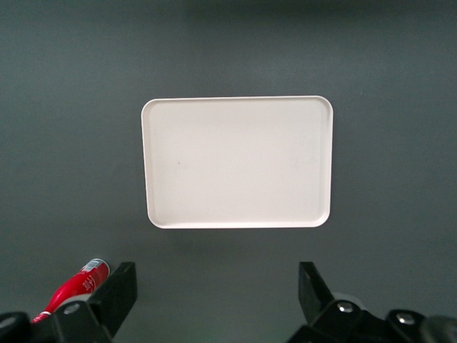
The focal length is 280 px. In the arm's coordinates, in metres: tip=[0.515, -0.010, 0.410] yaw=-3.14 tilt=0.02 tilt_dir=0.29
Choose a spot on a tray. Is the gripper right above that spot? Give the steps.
Tray: at (237, 161)
Spot straight below the gripper: (232, 171)
Gap right in the picture ≈ 0.011 m
Gap up in the picture ≈ 0.019 m
Picture right, in the arm's axes = (cos(yaw), sin(yaw)) = (cos(-3.14), sin(-3.14)) = (-1.000, -0.002)
Picture up, in the arm's axes = (-sin(yaw), cos(yaw)) = (0.002, -1.000)
Move = gap right × picture right + gap up × picture up = 0.011 × (-1.000, -0.002) + 0.019 × (0.002, -1.000) = (-0.011, -0.019) m
Goal = tip + move = (0.515, -0.010) + (-0.011, -0.019) = (0.504, -0.029) m
Length of the move = √((-0.011)² + (-0.019)²) = 0.022 m
Lined up (within 0.02 m)? 0.022 ≥ 0.02, so no
